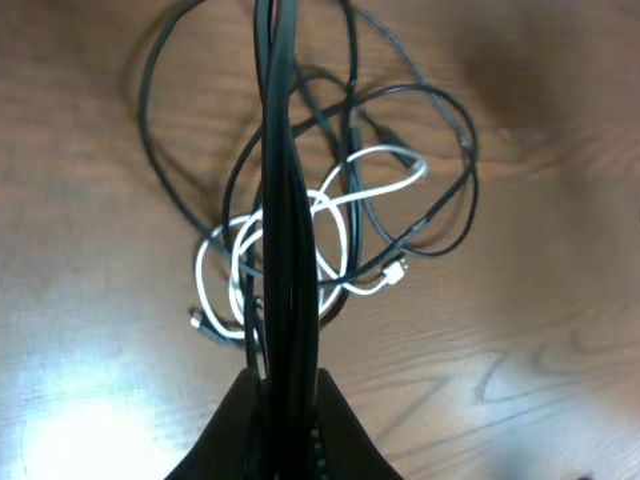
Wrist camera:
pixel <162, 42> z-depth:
247 mm.
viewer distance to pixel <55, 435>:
231 mm.
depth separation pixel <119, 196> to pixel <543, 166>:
234 mm.
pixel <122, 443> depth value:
252 mm.
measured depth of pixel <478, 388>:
442 mm.
